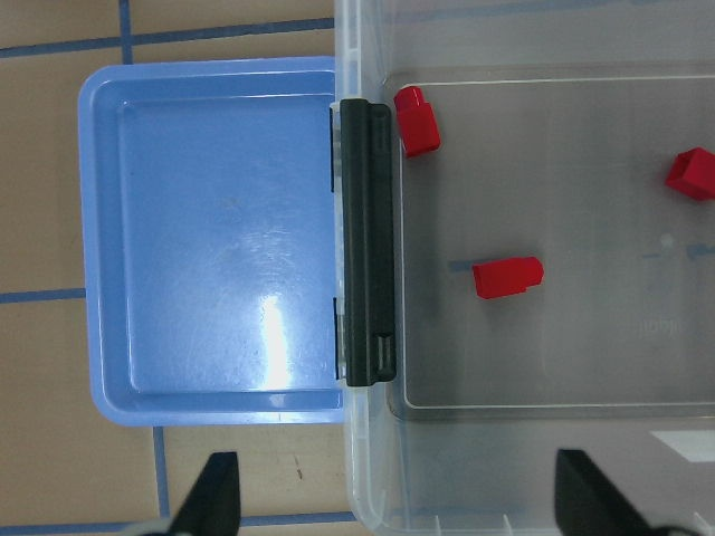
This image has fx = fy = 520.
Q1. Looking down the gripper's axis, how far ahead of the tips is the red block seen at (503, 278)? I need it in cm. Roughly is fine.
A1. About 30 centimeters.

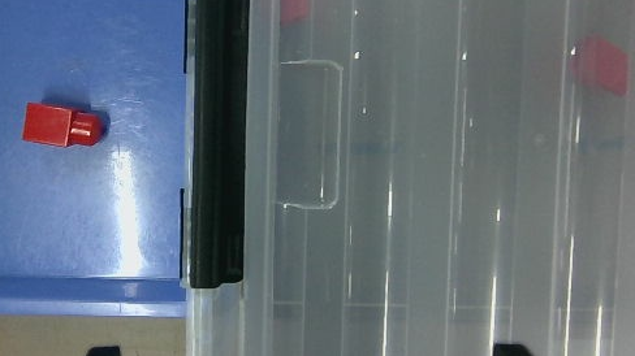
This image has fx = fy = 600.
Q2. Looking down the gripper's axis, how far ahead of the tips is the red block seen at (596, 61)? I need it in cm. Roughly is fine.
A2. About 19 centimeters.

